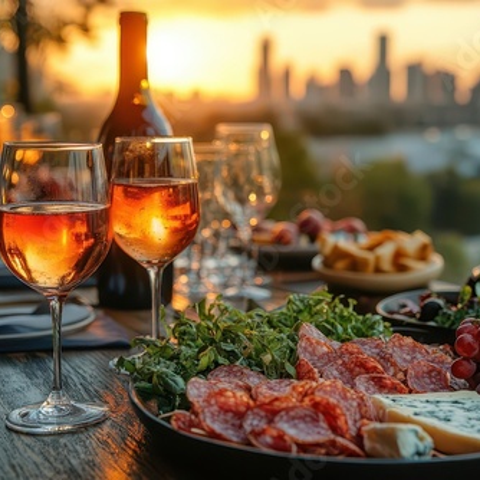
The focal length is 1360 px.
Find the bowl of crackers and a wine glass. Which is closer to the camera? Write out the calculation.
Bowl of crackers: pixel (378, 262), depth ≈ 148.9 cm
Wine glass: pixel (53, 250), depth ≈ 101.8 cm
Compare the depths: 101.8 < 148.9
Answer: wine glass
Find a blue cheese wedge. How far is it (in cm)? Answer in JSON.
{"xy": [474, 417], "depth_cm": 93.4}
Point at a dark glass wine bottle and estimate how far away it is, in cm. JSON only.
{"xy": [130, 124], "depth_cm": 137.9}
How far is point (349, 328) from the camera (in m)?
1.137
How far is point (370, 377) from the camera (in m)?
1.006
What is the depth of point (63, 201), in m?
1.017
